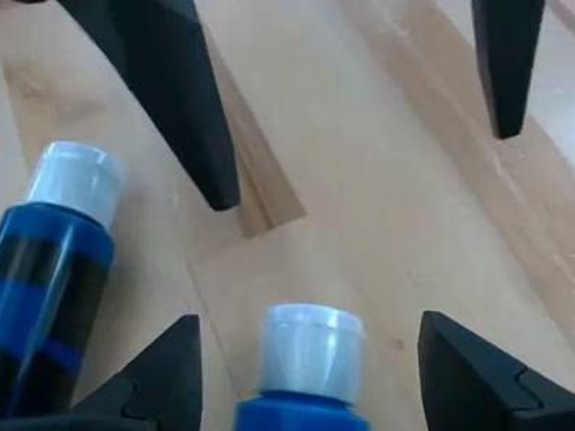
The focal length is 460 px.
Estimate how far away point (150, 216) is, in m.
0.16
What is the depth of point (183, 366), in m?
0.08
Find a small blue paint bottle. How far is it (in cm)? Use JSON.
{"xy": [6, 376], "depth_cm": 11.6}
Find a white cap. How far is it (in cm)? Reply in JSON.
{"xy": [310, 333], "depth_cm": 11.4}
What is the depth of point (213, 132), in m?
0.11
